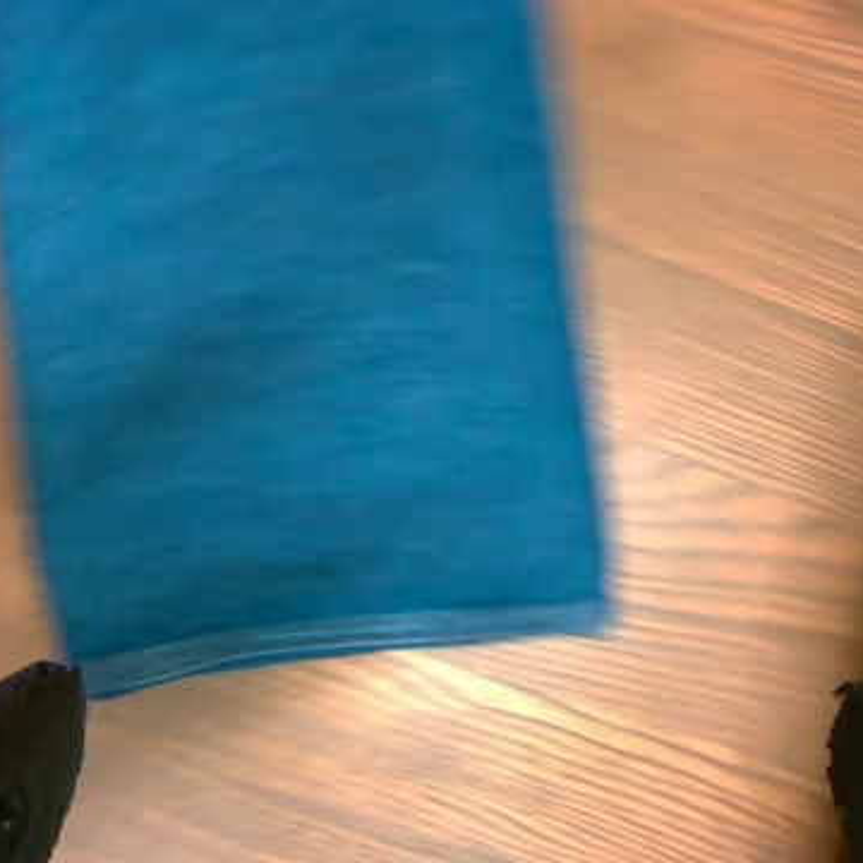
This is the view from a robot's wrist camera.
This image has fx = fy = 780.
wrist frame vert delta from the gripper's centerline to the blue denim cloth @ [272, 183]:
3 cm up.
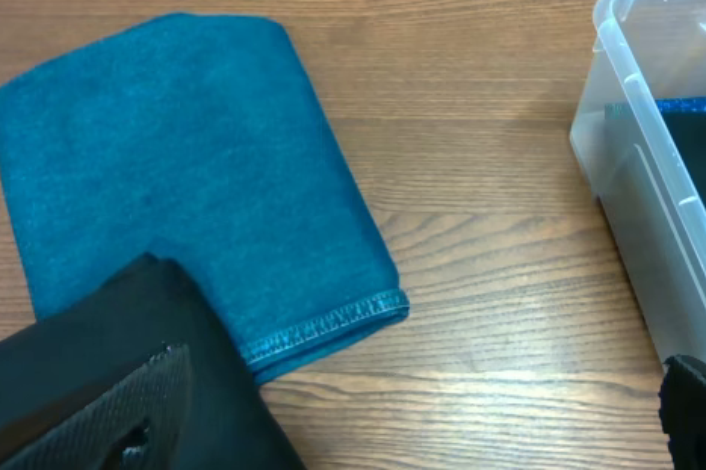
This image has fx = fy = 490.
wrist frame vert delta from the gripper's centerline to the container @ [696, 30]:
3 cm up.
